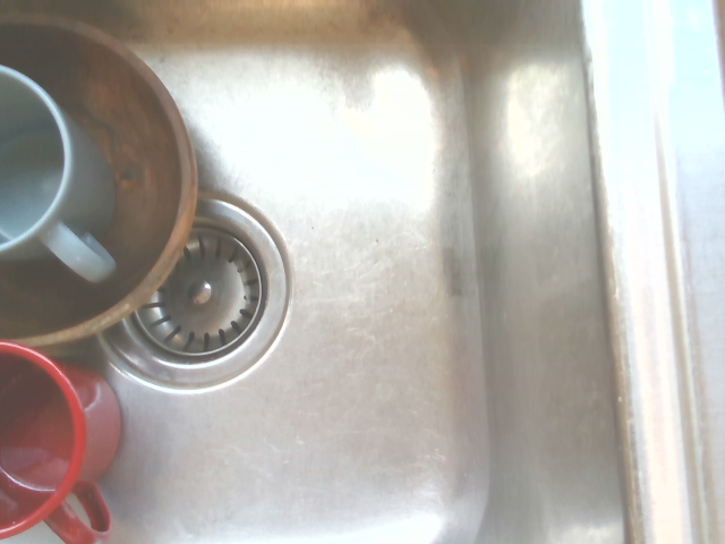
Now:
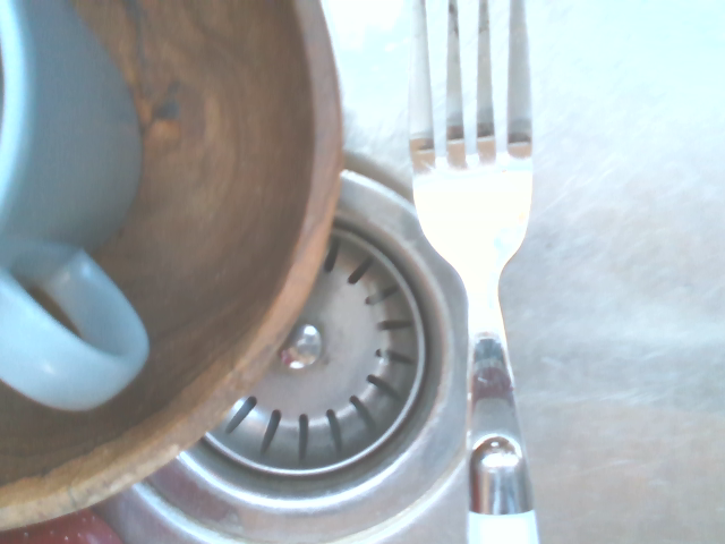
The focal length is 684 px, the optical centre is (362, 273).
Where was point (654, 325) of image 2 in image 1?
[373, 259]
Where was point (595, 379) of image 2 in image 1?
[347, 288]
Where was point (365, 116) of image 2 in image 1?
[225, 166]
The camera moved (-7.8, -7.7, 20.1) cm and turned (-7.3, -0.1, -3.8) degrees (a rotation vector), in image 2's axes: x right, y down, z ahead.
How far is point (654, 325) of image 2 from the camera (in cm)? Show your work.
Same point in image 1: (373, 259)
Lens distortion: small
Corrected for the turn = (373, 259) rotated by (7.3, 0.1, 3.8) degrees = (378, 172)
Disparity in x = 378 - 654 = -276 px
Pixels from centre = 378 - 362 = 16 px
Depth = (focal length * move right - pixels from centre * move ahead) / disparity = (684 * (-7.8) - 16 * 20.1) / (-276) = (-5335.2 - 321.6) / (-276) = -5656.8 / (-276) = 20.5 cm
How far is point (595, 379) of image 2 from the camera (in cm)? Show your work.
Same point in image 1: (347, 288)
Lens distortion: small
Corrected for the turn = (347, 288) rotated by (7.3, 0.1, 3.8) degrees = (350, 200)
Disparity in x = 350 - 595 = -245 px
Pixels from centre = 350 - 362 = -12 px
Depth = (focal length * move right - pixels from centre * move ahead) / disparity = (684 * (-7.8) - (-12) * 20.1) / (-245) = (-5335.2 - (-241.2)) / (-245) = -5094 / (-245) = 20.8 cm
